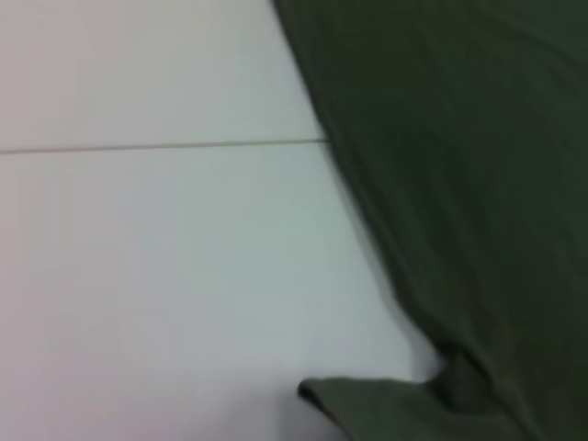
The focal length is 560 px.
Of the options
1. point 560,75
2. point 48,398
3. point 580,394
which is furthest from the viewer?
point 560,75

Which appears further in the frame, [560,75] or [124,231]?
[560,75]

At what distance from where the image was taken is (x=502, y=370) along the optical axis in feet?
0.930

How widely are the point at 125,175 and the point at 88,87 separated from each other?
0.073 m

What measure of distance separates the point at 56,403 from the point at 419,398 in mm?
164

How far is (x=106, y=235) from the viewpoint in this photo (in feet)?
0.953

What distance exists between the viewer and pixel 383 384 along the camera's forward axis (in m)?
0.271

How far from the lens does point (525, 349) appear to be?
0.967ft

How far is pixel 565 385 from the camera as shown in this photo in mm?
286

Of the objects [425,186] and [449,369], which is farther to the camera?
[425,186]

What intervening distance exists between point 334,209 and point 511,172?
13.5cm

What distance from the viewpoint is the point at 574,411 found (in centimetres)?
27.8

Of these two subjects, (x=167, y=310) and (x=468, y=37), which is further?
(x=468, y=37)

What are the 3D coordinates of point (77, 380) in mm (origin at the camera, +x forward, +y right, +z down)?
(246, -91, 68)

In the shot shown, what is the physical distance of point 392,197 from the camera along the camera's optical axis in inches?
13.61

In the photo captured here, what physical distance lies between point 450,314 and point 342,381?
7.4 centimetres

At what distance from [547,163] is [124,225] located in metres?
0.288

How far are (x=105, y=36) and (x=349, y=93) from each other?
0.170m

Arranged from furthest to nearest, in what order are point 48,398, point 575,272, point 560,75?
point 560,75 → point 575,272 → point 48,398

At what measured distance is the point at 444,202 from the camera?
0.349 m

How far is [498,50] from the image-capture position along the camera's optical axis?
0.465 m

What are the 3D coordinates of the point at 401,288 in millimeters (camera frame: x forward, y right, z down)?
(307, 63, 35)

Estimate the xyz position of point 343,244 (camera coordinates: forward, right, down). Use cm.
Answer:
(31.9, 3.2, 1.2)
